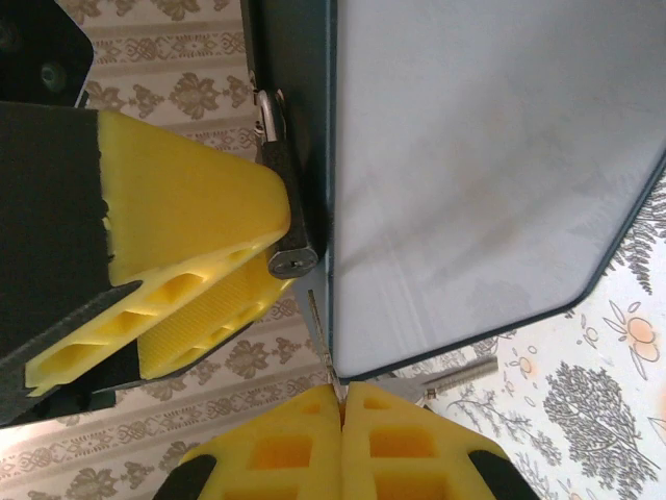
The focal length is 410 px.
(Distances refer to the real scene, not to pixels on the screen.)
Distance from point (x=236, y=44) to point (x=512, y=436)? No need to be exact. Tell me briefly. It comes to 623mm.
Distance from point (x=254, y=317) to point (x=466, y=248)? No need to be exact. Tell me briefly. It comes to 71mm.
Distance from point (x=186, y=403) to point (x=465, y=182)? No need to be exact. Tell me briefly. It comes to 661mm.
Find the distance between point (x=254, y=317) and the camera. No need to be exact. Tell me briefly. Looks like 132mm.
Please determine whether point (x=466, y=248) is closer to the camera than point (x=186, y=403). Yep.
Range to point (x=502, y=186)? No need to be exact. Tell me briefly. I'd estimate 115mm.
